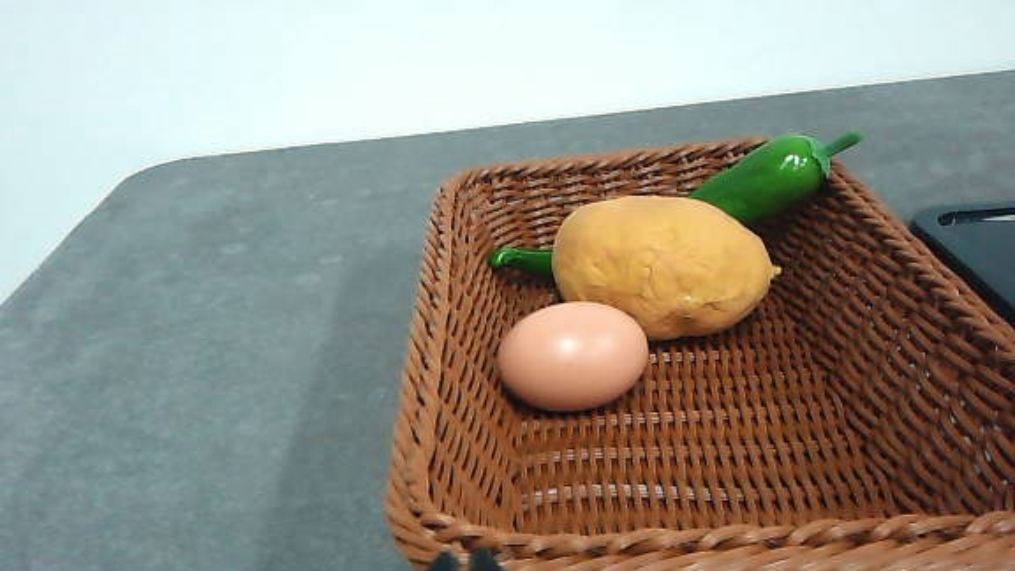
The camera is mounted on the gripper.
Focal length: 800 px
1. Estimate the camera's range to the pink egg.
0.304 m
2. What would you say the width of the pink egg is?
0.058 m
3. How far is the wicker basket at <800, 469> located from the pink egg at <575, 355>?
0.091 m
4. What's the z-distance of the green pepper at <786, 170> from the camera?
0.366 m
